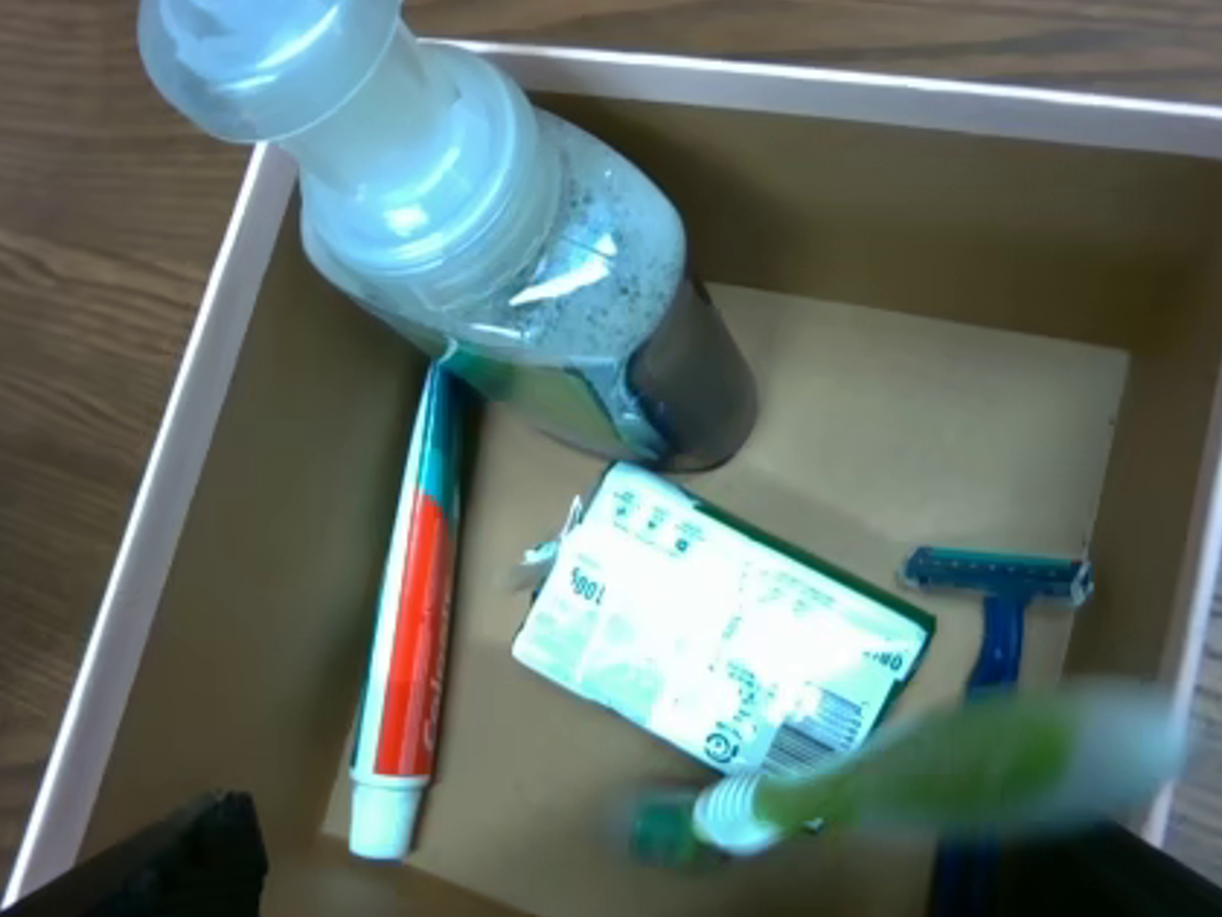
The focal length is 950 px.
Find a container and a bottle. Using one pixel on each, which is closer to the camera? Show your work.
Container: pixel (987, 272), depth ≈ 21.7 cm
Bottle: pixel (490, 228), depth ≈ 15.2 cm
Compare the depths: 15.2 < 21.7
Closer to the camera: bottle
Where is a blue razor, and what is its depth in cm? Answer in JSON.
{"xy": [1013, 577], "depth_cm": 22.8}
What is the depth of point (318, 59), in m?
0.12
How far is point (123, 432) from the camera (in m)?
0.32
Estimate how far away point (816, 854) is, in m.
0.23
